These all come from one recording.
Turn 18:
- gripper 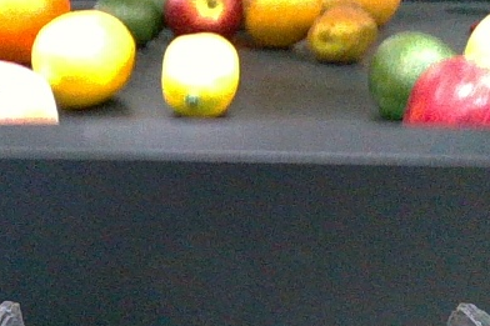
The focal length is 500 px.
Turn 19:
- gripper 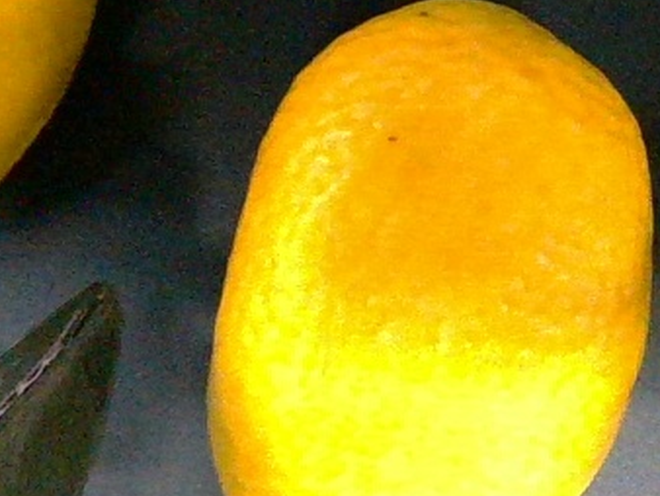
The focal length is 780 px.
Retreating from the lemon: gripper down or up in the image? down
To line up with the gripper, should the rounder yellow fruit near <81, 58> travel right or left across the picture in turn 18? right
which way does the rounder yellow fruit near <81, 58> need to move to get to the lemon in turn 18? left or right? right
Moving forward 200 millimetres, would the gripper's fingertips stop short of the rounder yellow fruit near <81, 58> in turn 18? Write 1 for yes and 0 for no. 1
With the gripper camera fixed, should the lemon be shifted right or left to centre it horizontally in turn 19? left
